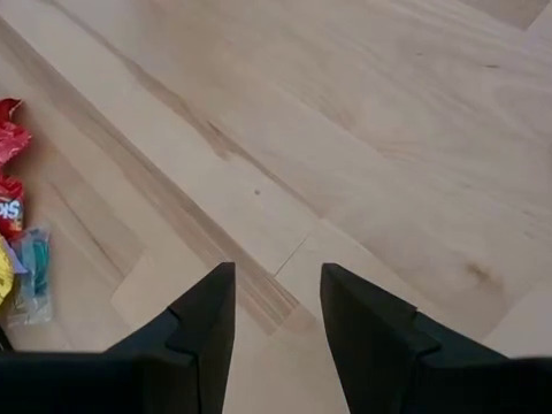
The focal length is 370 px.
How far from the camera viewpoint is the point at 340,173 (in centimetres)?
22.0

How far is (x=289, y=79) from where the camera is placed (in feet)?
0.789

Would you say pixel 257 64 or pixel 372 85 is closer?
pixel 372 85

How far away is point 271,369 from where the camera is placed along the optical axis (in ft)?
0.693

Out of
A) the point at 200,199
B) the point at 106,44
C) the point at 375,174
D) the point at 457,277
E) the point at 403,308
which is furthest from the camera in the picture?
the point at 106,44

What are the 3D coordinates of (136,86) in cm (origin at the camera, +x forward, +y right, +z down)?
(27.7, -10.7, -9.2)

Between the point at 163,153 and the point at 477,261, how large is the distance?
7.94 inches

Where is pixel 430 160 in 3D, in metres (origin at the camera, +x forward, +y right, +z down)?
(0.207, 0.082, -0.025)

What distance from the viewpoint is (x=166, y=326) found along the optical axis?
6.5cm

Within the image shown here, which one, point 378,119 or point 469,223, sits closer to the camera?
point 469,223

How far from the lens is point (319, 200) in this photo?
0.221 metres

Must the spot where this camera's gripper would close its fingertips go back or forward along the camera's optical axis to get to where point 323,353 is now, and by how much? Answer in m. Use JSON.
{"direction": "forward", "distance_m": 0.095}

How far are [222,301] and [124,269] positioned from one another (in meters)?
0.201

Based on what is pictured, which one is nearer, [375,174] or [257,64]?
[375,174]

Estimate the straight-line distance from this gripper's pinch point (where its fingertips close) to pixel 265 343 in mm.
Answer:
121

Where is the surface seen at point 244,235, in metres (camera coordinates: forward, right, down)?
(0.231, -0.020, 0.017)

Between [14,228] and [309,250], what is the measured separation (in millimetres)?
240

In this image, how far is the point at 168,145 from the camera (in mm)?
259

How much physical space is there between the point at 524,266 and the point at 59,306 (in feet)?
0.962

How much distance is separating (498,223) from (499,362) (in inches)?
6.72

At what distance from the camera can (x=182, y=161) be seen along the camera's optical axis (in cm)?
25.3

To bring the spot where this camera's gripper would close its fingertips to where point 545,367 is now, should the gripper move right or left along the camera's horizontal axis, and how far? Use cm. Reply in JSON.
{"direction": "right", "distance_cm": 2.6}

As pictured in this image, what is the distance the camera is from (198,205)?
243mm

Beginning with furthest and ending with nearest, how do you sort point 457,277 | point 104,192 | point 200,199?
point 104,192
point 200,199
point 457,277

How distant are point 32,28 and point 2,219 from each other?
18.2cm

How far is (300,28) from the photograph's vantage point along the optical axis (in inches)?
9.64

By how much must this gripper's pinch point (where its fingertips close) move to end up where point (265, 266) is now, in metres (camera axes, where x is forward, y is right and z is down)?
(0.114, -0.008, 0.016)
